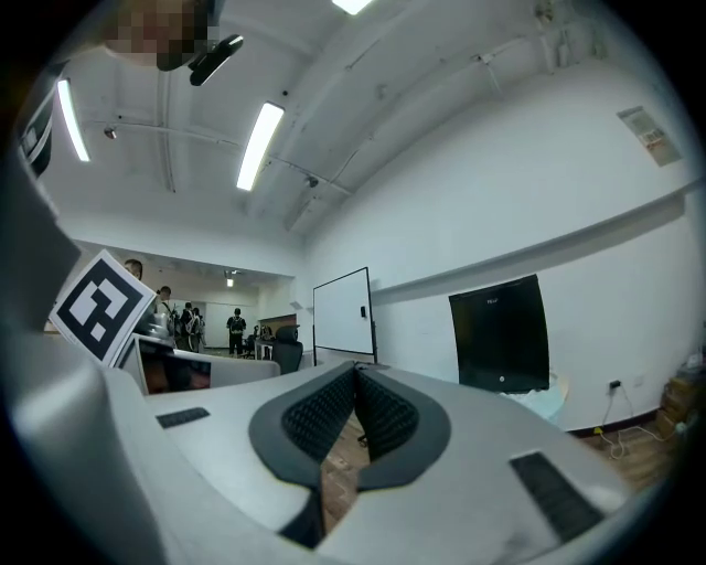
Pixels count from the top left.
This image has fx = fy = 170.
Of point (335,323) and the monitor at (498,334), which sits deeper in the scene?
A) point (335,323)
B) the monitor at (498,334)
A
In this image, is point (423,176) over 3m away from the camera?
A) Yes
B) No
B
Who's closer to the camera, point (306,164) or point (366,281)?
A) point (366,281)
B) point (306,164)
A
